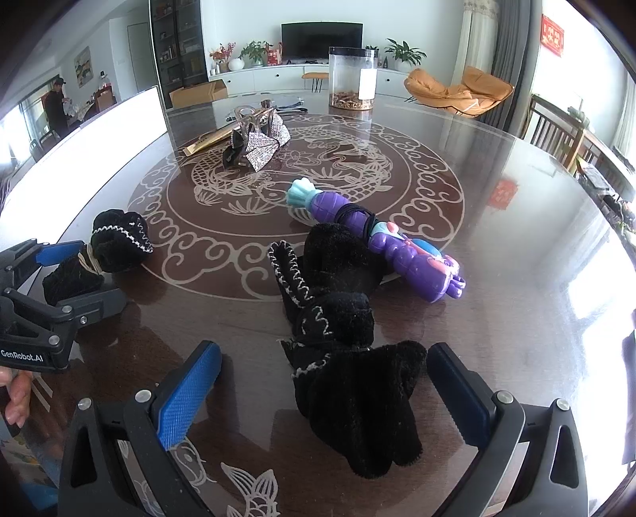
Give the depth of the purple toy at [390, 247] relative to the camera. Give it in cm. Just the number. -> 11.9
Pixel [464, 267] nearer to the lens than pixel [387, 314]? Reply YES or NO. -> NO.
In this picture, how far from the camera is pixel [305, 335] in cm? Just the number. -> 9.2
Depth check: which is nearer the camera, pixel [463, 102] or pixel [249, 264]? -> pixel [249, 264]
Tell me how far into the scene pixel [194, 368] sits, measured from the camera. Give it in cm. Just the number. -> 8.3
